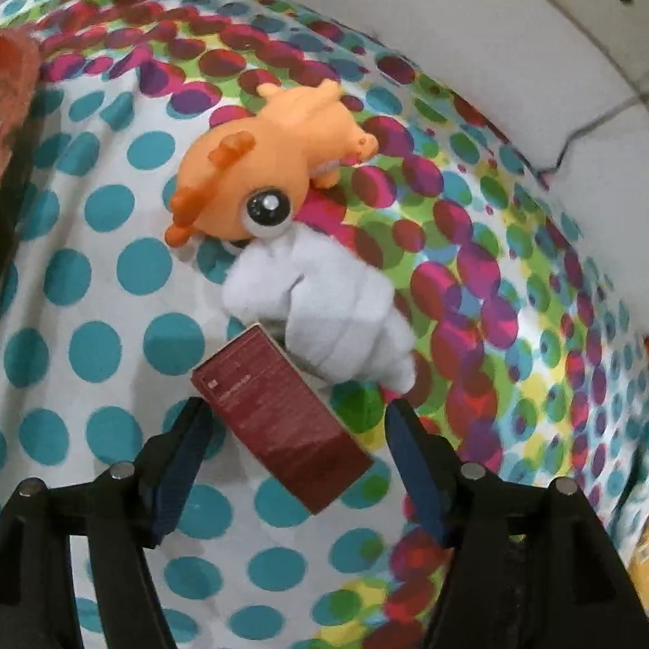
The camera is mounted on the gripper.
What width must the gripper clear to close on the dark red box at pixel (280, 416)? Roughly is fine. ~3 cm
Guess how far the dark red box at pixel (280, 416) is from the lens. Roughly is fine. ~10 cm
Tell me how far into the scene the orange toy animal at pixel (259, 172) sits, measured from the camera. Roughly is fine. ~10 cm
